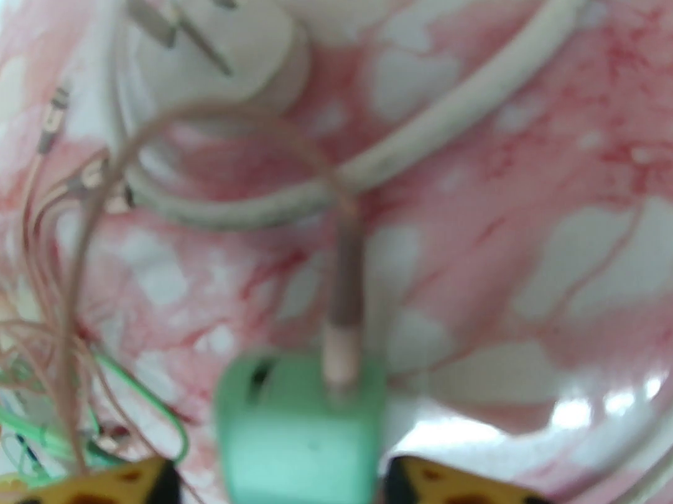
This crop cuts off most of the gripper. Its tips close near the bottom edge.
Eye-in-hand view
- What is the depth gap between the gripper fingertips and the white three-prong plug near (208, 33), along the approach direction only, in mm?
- 57 mm
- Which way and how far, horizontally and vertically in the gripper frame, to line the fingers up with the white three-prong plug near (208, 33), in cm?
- left 2.2 cm; up 9.9 cm
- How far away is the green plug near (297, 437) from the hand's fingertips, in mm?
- 14 mm
